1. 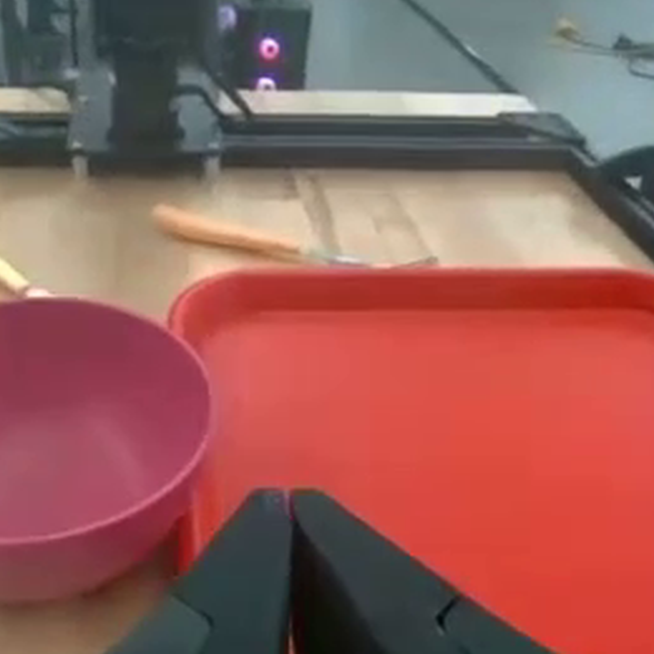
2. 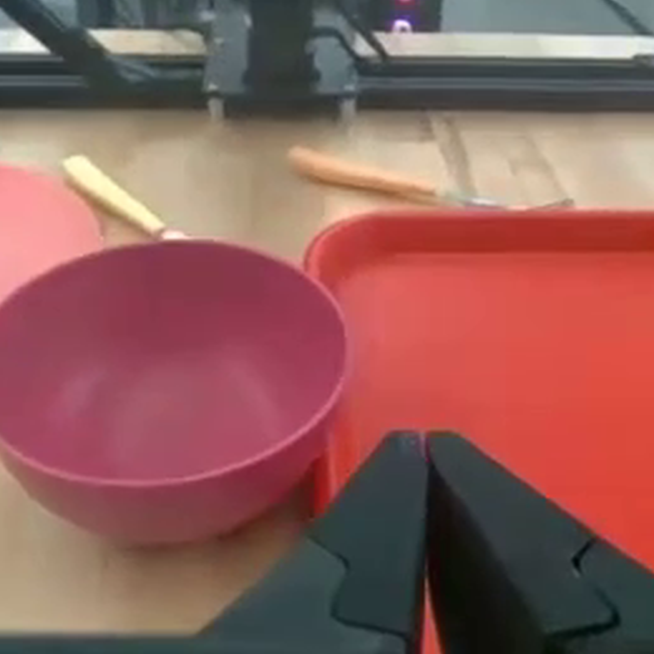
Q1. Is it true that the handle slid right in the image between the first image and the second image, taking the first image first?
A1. yes

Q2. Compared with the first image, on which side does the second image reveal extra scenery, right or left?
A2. left

